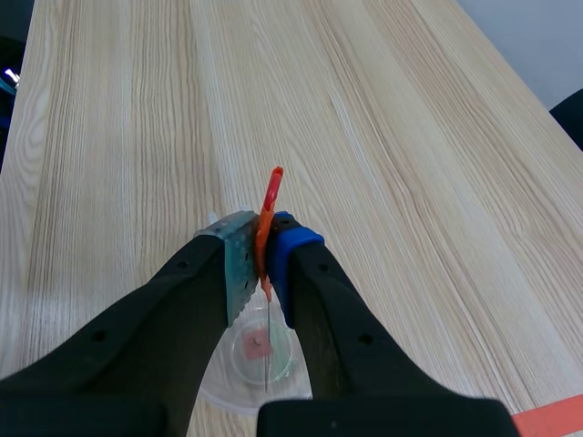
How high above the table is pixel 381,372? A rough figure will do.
220 mm
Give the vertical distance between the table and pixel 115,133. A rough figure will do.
0 mm
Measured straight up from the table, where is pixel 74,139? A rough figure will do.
0 mm
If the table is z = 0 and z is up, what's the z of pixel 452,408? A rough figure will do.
232 mm
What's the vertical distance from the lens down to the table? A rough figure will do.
282 mm
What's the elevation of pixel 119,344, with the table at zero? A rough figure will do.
216 mm
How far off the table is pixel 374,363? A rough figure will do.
218 mm
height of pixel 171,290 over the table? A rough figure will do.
204 mm
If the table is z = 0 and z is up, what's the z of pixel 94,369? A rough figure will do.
220 mm
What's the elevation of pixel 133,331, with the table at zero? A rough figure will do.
214 mm
